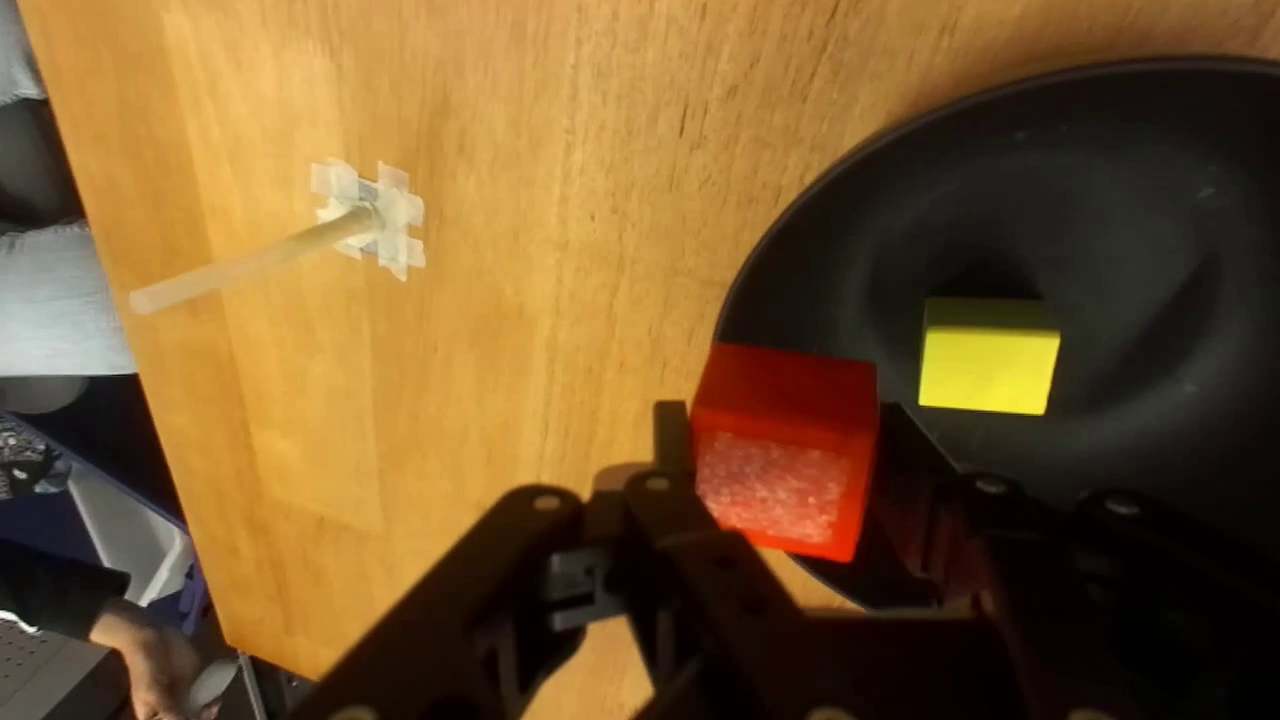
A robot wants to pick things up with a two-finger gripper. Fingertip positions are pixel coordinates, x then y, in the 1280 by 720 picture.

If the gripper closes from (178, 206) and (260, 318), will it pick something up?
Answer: Yes

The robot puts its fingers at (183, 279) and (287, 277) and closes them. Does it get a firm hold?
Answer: Yes

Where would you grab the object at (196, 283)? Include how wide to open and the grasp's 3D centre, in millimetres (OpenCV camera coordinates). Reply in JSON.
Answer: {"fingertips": [[145, 232], [303, 315]], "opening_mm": 55, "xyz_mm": [-130, -28, 227]}

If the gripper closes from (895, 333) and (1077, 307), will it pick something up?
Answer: Yes

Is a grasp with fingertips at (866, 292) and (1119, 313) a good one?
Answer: Yes

